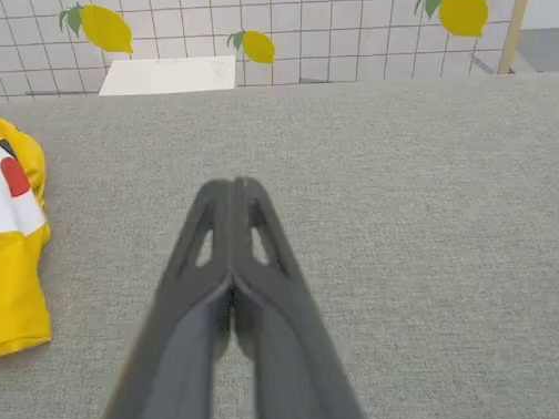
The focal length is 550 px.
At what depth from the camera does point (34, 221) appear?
0.258m

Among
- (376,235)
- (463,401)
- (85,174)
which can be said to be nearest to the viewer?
(463,401)

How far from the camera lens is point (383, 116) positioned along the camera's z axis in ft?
1.240

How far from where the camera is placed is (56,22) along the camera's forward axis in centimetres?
83.3

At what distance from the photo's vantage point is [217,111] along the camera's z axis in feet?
1.285

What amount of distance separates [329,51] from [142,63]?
1.046 feet

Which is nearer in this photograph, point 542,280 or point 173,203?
point 542,280

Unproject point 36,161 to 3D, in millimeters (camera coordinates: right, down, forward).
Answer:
(-143, -28, 302)

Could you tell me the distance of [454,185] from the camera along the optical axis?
12.41 inches

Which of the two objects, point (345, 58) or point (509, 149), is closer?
point (509, 149)

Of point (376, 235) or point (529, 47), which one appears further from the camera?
point (529, 47)

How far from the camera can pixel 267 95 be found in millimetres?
409

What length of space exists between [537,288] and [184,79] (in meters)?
0.686

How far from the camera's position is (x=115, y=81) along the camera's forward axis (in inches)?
33.49

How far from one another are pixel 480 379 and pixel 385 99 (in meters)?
0.228

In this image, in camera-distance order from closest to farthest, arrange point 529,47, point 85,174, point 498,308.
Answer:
1. point 498,308
2. point 85,174
3. point 529,47

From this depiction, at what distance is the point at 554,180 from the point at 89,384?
0.266 metres

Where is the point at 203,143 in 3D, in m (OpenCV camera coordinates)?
(-0.050, -0.044, 0.354)

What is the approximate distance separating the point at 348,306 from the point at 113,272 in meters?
0.115

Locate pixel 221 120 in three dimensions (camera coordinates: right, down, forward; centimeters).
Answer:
(-4.1, -6.4, 37.9)

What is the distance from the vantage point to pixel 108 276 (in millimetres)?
267

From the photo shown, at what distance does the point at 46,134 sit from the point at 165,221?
140mm

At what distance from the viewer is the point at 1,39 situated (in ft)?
2.771
